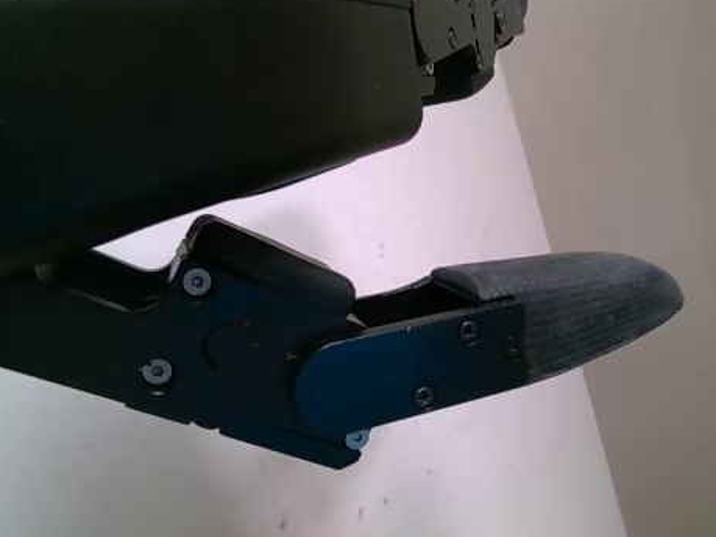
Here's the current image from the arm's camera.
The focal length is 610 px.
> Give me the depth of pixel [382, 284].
Roughly 0.308 m.
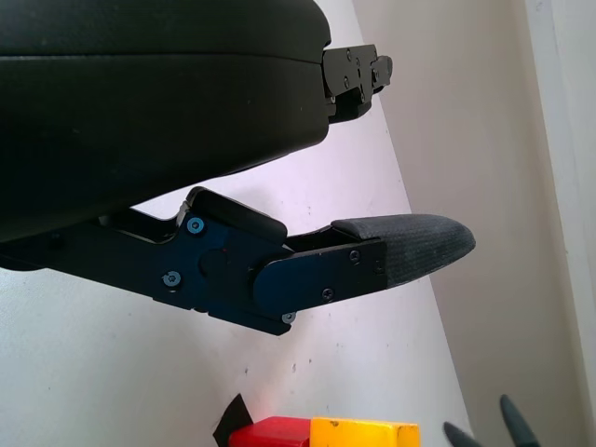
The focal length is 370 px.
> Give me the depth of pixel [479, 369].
Roughly 0.624 m.
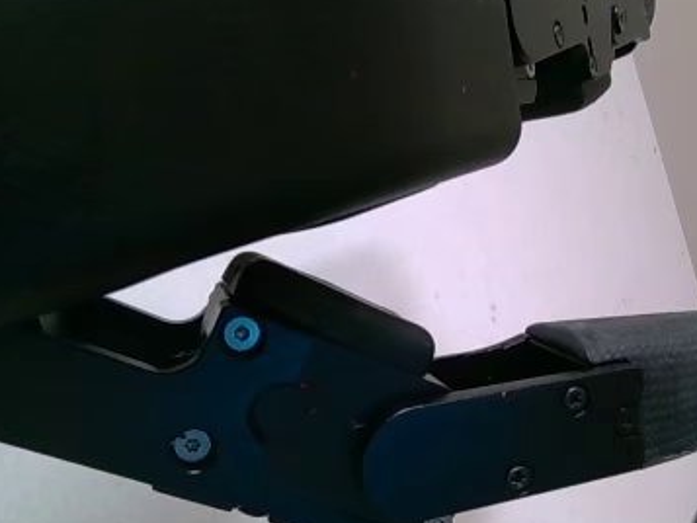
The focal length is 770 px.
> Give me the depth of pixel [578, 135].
Roughly 0.405 m.
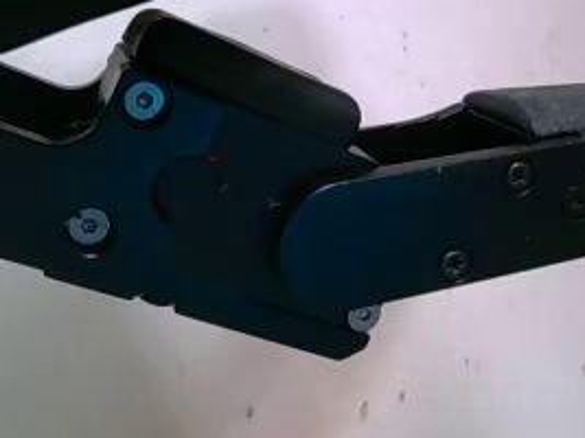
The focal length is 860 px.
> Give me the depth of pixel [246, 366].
Roughly 0.234 m.
